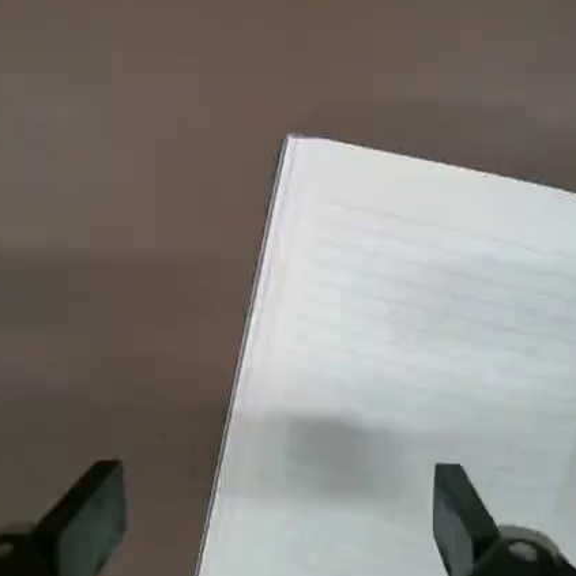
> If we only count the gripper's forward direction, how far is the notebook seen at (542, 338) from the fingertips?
around 6.2 cm
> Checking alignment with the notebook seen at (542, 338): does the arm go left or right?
right
